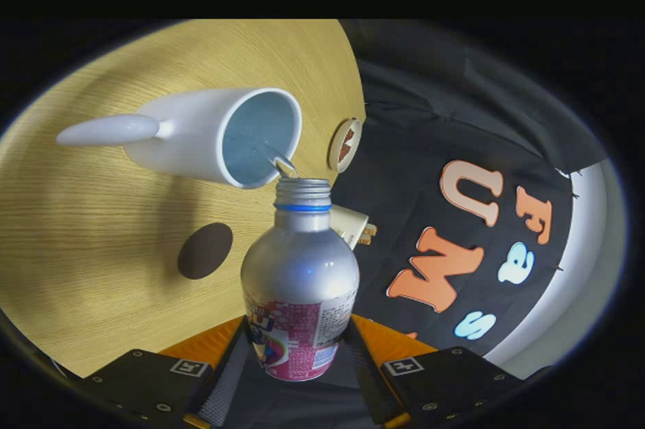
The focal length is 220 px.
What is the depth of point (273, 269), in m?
0.10
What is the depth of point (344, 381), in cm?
69.3
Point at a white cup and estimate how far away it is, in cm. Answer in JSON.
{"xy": [197, 134], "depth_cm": 10.0}
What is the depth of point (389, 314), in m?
0.73
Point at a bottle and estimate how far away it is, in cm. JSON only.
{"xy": [299, 263], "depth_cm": 10.1}
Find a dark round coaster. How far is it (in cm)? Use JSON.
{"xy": [204, 252], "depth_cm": 27.3}
